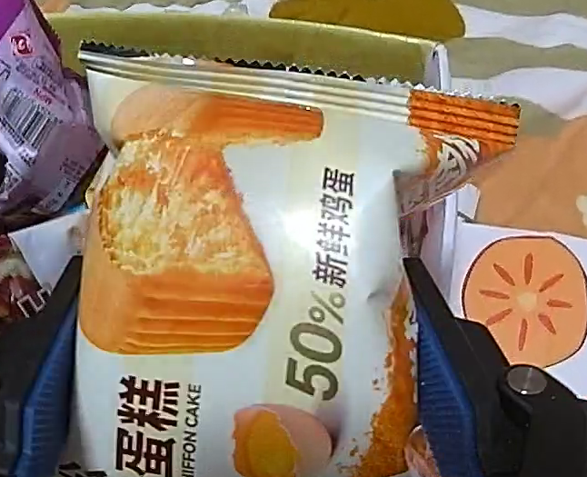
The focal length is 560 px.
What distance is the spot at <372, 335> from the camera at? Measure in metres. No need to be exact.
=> Roughly 0.09 m
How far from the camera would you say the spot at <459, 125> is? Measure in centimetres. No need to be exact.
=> Roughly 11 cm
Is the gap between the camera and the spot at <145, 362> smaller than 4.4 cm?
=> No
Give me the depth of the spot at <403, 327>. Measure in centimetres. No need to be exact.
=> Roughly 9 cm
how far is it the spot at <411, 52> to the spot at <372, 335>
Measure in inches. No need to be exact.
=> Roughly 8 in
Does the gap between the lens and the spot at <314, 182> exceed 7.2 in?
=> No
